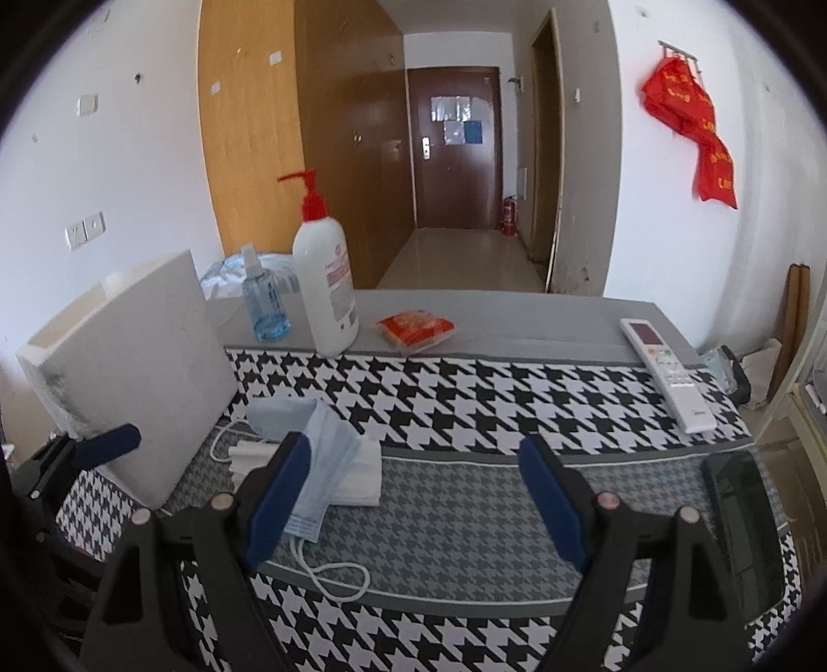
1. Which way, right or left, should the white remote control be pushed, as seen from the camera, to bring it to the middle of the picture?
left
2. If a laser pointer held at the red snack packet at (414, 329) put its dot on the white remote control, in which direction across the image was it shining, left or right?
right
